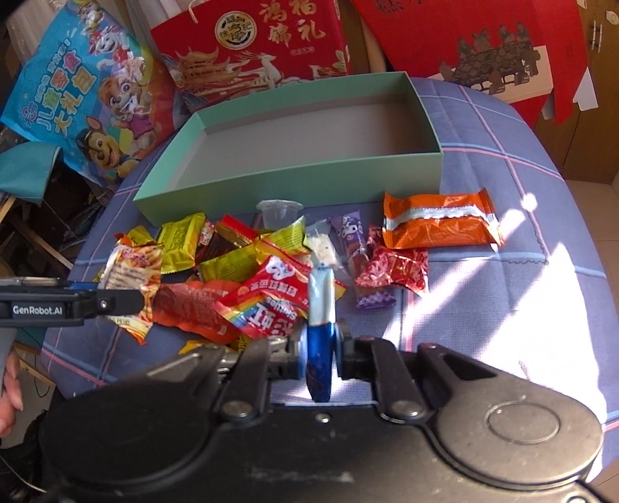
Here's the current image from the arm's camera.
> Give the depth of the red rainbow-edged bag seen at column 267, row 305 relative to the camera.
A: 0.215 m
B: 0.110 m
A
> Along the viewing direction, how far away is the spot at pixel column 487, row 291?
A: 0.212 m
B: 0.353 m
A
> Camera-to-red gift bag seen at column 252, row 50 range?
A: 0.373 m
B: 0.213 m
A
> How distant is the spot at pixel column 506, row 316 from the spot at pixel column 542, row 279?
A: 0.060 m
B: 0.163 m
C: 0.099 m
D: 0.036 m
A
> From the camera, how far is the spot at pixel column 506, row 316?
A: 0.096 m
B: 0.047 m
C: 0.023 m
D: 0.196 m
D
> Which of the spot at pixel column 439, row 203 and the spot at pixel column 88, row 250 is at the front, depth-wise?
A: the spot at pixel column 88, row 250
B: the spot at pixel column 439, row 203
B
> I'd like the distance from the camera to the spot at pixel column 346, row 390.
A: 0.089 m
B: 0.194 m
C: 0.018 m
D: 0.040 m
B
